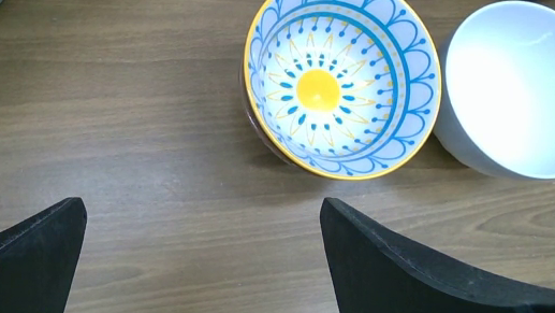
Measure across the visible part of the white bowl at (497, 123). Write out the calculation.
Real size ≈ 11.2 cm
Opposite edges: (497, 3), (497, 175)
Size in pixels = 175 - 3 = 172 px
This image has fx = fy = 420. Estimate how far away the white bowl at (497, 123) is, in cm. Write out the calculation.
Distance = focal length * real size / size in pixels = 420 * 11.2 / 172 = 27.3 cm
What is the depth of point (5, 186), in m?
0.281
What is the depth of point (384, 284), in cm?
9.4
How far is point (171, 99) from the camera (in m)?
0.303
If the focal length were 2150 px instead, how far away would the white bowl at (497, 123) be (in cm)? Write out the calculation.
Distance = focal length * real size / size in pixels = 2150 * 11.2 / 172 = 140.0 cm
